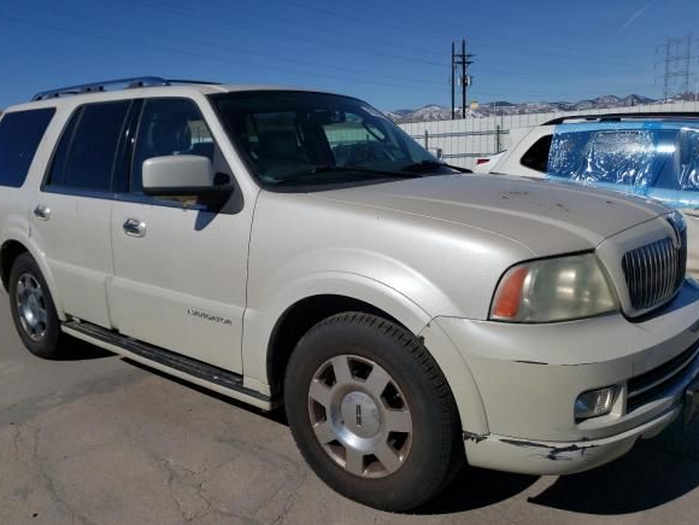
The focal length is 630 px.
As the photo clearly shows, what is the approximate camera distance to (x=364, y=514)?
106 inches

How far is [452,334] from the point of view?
2.31m

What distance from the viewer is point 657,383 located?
2440 mm

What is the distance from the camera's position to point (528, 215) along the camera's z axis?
8.39ft

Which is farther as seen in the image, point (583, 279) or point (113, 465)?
point (113, 465)

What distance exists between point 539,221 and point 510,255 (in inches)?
12.5

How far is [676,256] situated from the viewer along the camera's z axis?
9.42ft

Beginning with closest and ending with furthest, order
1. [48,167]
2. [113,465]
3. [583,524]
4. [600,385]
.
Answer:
[600,385], [583,524], [113,465], [48,167]

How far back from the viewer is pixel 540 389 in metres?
2.22

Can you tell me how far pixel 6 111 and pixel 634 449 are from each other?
509 cm

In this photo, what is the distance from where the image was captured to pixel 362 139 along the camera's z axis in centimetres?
380

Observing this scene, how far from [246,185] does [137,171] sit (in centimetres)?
99

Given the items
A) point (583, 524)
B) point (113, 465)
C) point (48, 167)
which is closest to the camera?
point (583, 524)

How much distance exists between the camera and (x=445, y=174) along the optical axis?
3.66 meters

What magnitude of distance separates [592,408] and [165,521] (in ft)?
5.95

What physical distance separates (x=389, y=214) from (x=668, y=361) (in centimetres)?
123

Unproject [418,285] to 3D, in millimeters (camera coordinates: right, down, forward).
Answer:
(262, 87, 2386)

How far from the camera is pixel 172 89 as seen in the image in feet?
11.8

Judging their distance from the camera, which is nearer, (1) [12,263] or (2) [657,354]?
(2) [657,354]

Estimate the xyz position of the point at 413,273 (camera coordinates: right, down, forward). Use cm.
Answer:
(25, 4, 241)

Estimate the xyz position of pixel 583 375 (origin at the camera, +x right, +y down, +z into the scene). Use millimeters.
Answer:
(814, 394, 2200)

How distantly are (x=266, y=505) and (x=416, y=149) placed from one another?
2.34 metres

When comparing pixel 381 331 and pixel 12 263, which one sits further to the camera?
pixel 12 263
